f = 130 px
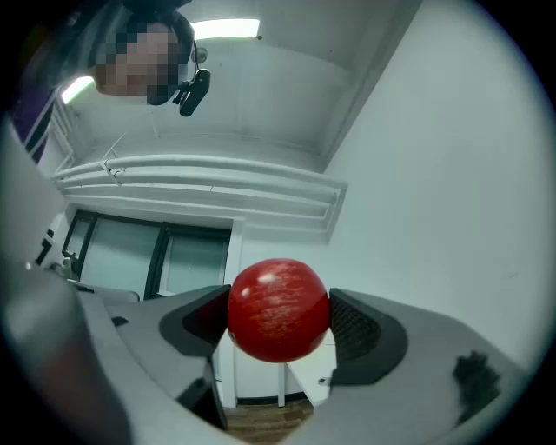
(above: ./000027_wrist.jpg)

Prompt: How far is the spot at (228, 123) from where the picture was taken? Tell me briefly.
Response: Around 5.3 feet.

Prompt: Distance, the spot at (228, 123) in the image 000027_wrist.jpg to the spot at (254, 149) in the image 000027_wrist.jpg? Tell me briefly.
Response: ~1.9 feet

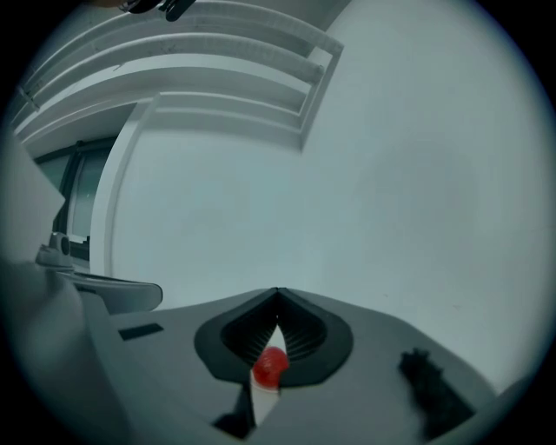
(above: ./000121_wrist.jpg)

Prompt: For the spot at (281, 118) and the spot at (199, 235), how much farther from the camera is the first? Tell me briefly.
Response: Estimated 0.7 feet.

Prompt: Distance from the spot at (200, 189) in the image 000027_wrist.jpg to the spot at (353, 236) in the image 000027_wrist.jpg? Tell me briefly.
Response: About 5.1 feet apart.

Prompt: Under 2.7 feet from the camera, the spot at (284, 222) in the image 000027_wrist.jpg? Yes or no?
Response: No.

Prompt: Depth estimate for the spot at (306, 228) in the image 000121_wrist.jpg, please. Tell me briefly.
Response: Somewhere near 2.2 feet.

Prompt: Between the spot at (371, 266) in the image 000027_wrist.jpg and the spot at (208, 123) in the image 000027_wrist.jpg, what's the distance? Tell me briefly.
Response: About 8.7 feet apart.

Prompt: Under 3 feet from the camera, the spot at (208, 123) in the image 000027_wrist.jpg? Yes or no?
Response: No.

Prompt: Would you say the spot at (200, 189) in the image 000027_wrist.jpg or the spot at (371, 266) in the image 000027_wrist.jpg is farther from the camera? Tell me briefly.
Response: The spot at (200, 189) in the image 000027_wrist.jpg is farther.

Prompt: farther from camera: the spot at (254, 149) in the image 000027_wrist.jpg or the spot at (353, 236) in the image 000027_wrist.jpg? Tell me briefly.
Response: That's the spot at (254, 149) in the image 000027_wrist.jpg.

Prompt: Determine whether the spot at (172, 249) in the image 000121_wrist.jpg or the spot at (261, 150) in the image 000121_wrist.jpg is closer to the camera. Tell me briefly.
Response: the spot at (172, 249) in the image 000121_wrist.jpg

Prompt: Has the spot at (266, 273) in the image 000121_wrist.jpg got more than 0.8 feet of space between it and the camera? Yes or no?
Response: Yes.

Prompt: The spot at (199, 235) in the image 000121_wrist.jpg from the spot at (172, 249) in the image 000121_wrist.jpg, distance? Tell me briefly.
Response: I get 0.4 feet.

